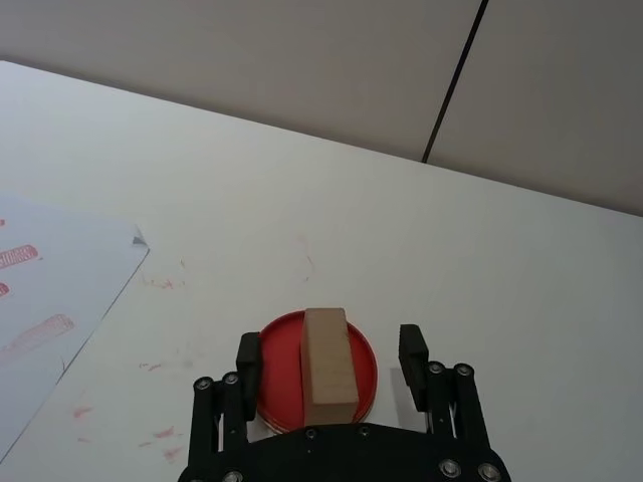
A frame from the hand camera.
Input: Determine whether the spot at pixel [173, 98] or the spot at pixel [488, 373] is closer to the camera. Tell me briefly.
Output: The spot at pixel [488, 373], by the look of it.
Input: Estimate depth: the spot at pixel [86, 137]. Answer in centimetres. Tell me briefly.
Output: The camera is 31.2cm from the spot at pixel [86, 137].
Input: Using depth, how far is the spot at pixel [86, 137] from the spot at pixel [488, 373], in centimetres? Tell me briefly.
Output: Somewhere around 34.1cm.
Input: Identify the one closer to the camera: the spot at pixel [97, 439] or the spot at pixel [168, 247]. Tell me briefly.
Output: The spot at pixel [97, 439] is closer to the camera.
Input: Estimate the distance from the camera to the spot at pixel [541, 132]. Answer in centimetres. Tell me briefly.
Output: The spot at pixel [541, 132] sits about 33.9cm away.
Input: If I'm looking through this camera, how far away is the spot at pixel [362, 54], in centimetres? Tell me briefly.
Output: Estimated at 33.0cm.
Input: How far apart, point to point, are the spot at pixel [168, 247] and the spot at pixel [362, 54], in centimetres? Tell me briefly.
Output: I'd say 22.1cm.
